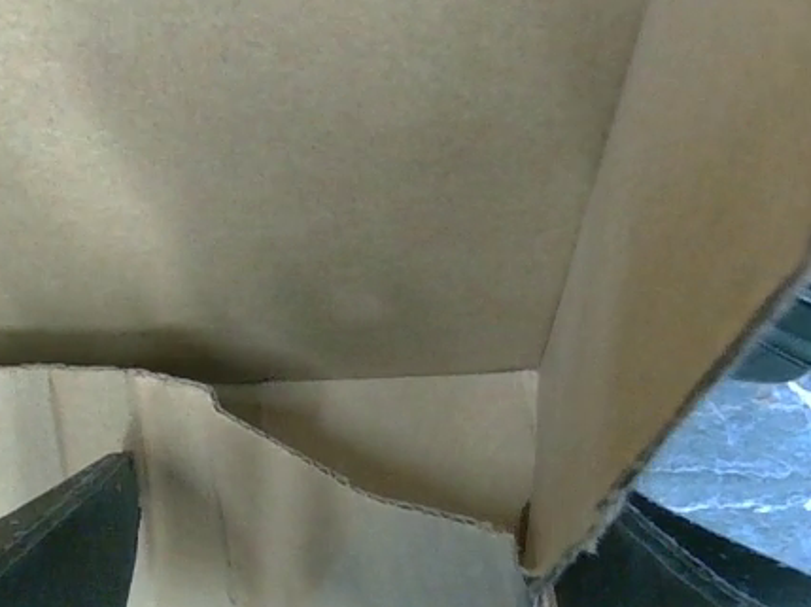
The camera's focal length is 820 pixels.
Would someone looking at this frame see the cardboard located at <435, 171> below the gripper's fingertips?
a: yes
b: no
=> b
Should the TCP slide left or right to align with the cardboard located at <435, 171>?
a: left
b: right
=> b
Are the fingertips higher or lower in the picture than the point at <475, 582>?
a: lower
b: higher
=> b
